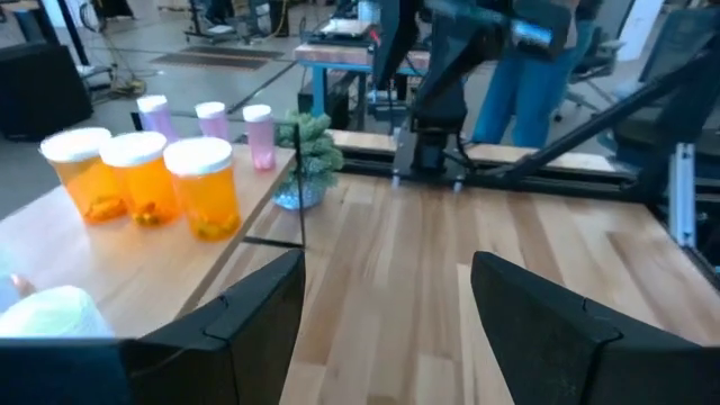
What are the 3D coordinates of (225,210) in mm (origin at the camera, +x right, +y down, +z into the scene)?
(-106, 4, 281)

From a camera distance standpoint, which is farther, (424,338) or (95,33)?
(95,33)

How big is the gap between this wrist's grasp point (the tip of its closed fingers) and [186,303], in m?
0.183

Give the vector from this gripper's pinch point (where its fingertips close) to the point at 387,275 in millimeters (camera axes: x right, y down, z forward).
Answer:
(22, 69, 353)

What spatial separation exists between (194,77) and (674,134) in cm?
391.8

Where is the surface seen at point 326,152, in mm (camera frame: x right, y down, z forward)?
(-51, -77, 524)

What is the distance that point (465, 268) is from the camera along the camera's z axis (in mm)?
474

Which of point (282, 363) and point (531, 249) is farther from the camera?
point (531, 249)

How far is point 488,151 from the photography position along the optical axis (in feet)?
2.332

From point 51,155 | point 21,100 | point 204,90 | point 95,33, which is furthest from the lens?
point 95,33

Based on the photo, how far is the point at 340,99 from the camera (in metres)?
2.145

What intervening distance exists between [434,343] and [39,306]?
0.327m

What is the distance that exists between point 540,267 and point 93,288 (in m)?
0.477

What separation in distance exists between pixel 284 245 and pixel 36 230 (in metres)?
0.266

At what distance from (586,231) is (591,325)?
564 mm

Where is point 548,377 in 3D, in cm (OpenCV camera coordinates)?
(3.7, 3.4, 7.2)

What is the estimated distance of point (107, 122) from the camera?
2954mm

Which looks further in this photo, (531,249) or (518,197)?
(518,197)

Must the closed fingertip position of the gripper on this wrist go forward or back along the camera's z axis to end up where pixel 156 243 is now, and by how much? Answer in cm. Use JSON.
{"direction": "forward", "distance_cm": 17.2}

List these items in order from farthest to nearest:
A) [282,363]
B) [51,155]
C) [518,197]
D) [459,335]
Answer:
[518,197] > [459,335] > [51,155] > [282,363]

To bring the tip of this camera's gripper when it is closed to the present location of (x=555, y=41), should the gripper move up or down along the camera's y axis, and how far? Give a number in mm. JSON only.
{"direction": "up", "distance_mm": 139}

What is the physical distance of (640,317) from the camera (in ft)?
1.351

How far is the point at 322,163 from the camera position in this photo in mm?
509

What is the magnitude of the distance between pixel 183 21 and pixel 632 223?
243.18 inches

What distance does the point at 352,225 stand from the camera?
0.544m

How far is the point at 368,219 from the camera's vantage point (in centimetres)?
55.8

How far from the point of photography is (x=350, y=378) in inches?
13.67
